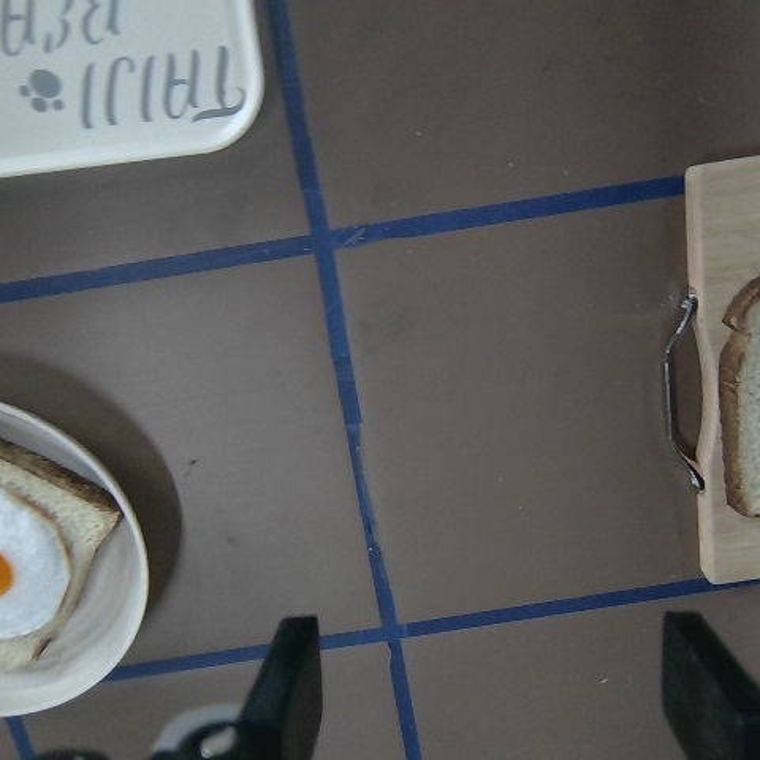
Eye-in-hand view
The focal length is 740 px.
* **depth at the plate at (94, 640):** 43.1 cm
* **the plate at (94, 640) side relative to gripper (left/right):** Left
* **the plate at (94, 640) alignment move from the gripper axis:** 21.2 cm to the left, 12.4 cm down
